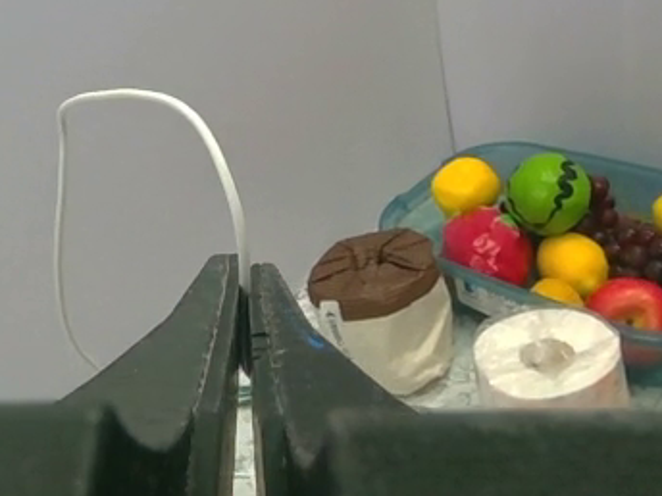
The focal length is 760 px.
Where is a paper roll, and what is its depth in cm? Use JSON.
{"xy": [545, 358], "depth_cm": 57.3}
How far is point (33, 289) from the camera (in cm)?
68.0
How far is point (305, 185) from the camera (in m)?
0.879
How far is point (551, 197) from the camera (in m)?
0.730
